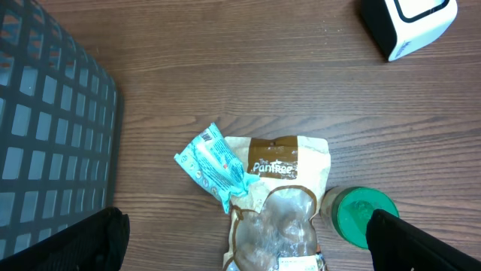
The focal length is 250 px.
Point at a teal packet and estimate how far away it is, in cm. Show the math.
Location: (207, 160)
Endpoints: (200, 185), (234, 154)
Span in the image = √((234 − 200)² + (185 − 154)²) = 46 px
Actual span ≈ 6.5 cm
Distance from the camera = focal length × actual span / span in the image = 250 × 6.5 / 46 = 35.3 cm
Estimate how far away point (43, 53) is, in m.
0.225
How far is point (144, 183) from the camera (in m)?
0.377
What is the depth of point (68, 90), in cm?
25.9
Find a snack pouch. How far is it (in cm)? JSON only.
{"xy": [273, 237], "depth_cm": 31.3}
